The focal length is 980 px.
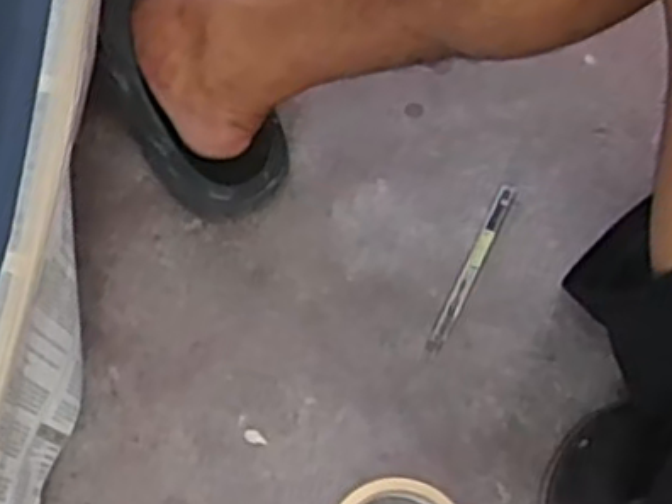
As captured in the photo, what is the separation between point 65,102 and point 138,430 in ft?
0.80

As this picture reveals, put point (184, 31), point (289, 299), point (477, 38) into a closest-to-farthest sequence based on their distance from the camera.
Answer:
point (477, 38) < point (184, 31) < point (289, 299)

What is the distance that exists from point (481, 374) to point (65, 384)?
28.5 cm

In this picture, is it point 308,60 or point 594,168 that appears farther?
point 594,168

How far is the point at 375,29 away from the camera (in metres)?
0.58

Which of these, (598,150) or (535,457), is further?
(598,150)

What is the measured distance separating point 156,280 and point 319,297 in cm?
11.7

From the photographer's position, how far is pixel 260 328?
0.69 meters

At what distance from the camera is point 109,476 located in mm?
646

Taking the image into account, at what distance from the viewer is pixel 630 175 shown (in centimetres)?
75.4

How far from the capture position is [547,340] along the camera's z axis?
0.70 m

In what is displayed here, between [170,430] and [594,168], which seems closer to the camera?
[170,430]

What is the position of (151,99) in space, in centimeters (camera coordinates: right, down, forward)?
(-12.6, -10.4, 66.5)

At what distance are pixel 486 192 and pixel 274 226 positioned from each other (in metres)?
0.16

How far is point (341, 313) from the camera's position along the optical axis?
0.70 metres

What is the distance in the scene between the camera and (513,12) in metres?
0.55

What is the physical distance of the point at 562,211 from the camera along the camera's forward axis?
73.9 cm

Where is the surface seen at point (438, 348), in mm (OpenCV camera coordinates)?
(71, 68, 695)

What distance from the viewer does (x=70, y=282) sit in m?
0.55

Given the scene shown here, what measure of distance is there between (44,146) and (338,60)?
0.20 metres

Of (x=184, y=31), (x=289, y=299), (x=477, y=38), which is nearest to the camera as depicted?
(x=477, y=38)

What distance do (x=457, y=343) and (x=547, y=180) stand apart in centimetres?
14.6

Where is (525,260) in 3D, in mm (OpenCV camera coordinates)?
(137, 6, 729)
